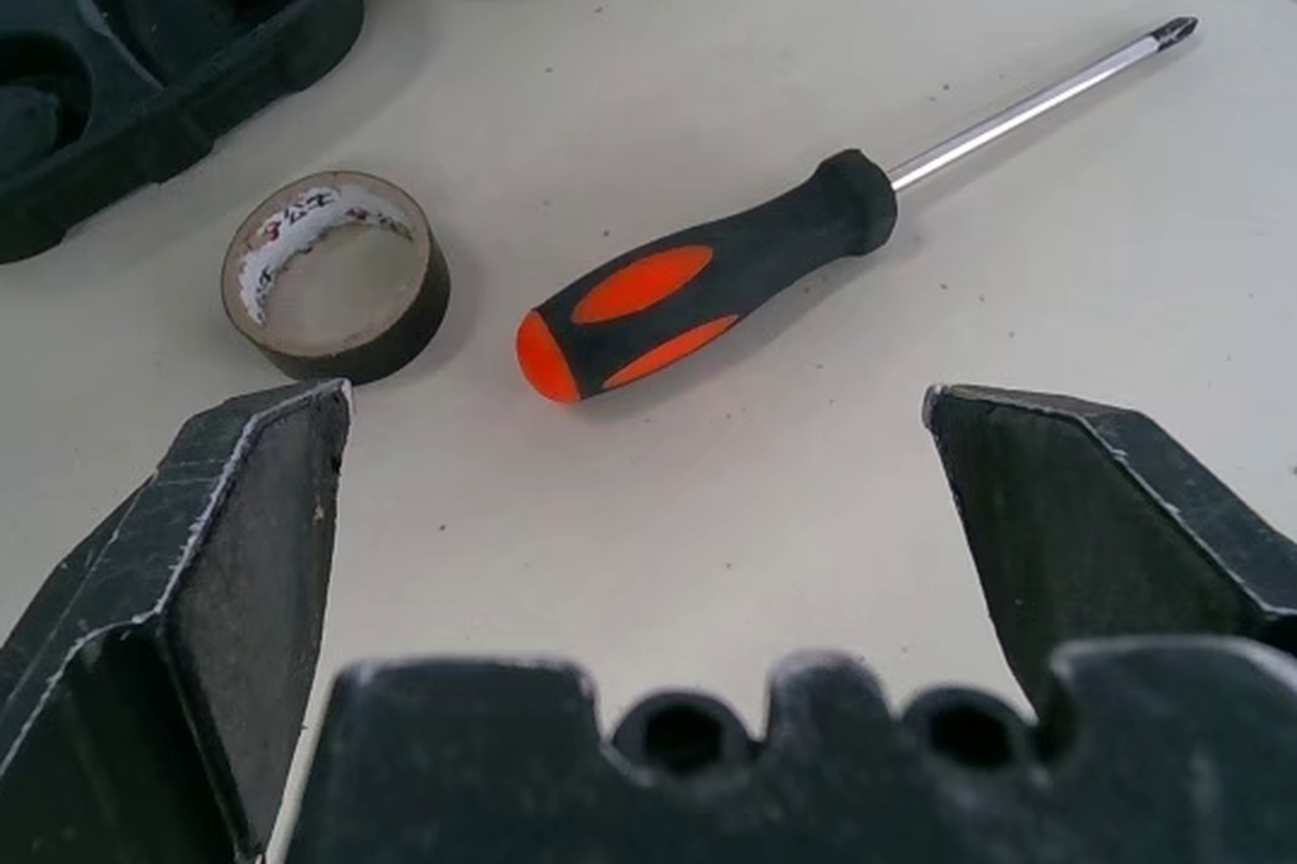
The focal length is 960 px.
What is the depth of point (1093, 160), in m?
0.238
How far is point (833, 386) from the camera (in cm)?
22.0
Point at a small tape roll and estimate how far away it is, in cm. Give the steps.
Pixel: (338, 287)
Endpoints: (265, 353), (415, 204)
Apparent size = √((415 − 265)² + (353 − 204)²) = 211 px
True size ≈ 5.0 cm
Distance = focal length × true size ÷ apparent size = 960 × 5.0 ÷ 211 = 22.7 cm
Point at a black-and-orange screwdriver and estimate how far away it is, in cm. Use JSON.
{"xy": [665, 299], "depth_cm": 20.0}
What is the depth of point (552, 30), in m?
0.270
